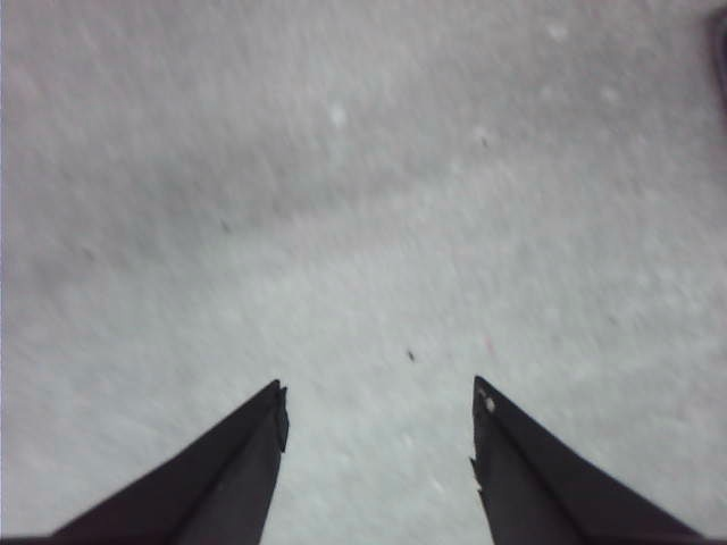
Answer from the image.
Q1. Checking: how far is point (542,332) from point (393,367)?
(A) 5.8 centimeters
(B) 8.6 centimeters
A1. B

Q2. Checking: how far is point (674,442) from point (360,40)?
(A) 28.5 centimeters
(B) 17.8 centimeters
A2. A

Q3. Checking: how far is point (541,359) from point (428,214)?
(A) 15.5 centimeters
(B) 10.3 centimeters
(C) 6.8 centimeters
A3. B

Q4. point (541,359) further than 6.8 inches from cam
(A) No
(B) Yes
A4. B

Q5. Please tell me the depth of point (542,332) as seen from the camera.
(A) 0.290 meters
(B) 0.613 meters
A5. A

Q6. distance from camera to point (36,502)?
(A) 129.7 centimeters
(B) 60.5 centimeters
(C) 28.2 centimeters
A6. C

